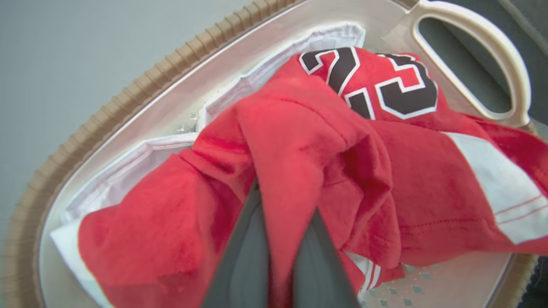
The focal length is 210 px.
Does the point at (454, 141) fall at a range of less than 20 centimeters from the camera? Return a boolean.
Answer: true
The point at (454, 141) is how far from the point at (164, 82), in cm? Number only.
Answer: 17.0
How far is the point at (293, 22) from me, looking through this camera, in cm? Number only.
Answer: 14.9
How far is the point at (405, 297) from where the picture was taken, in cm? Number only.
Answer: 16.1
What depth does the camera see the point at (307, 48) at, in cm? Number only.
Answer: 17.5
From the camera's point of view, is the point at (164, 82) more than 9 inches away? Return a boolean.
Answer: false
